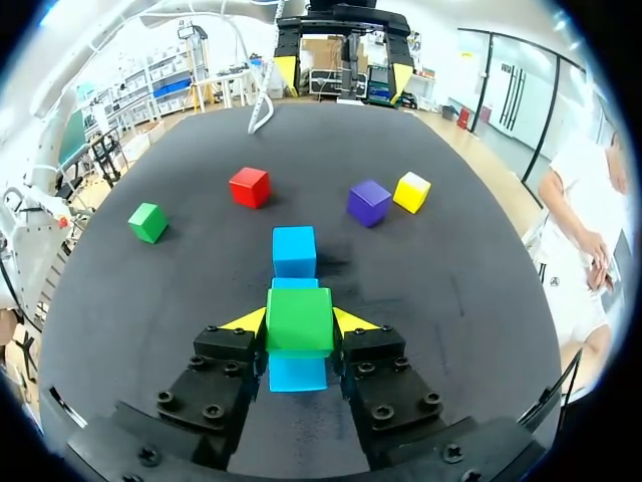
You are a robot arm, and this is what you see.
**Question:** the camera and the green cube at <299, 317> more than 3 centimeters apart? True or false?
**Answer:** True

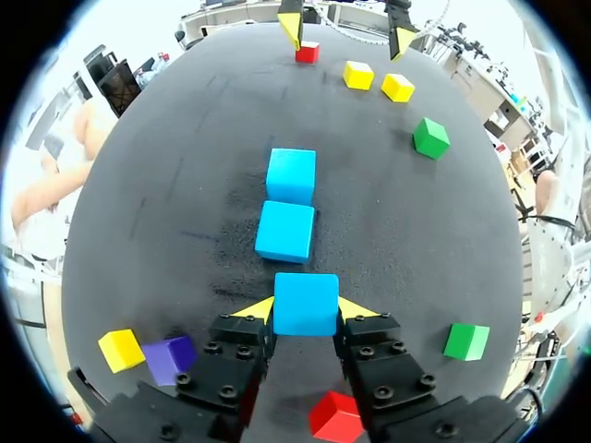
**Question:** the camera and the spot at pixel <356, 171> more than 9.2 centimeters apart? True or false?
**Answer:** True

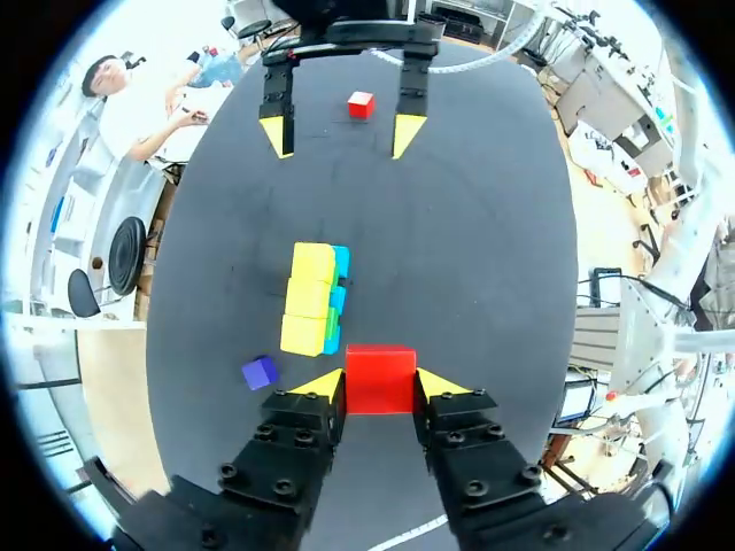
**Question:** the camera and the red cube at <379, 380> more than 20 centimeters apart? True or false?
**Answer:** False

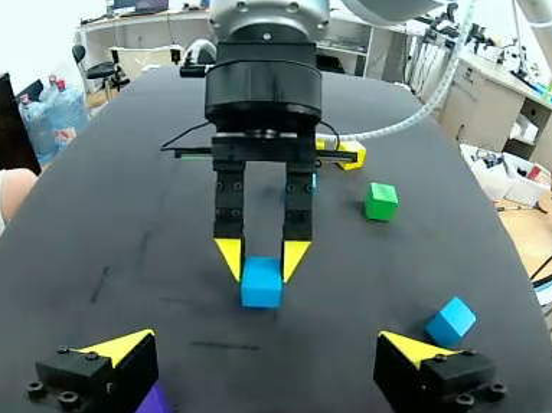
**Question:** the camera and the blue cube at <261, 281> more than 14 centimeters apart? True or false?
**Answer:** True

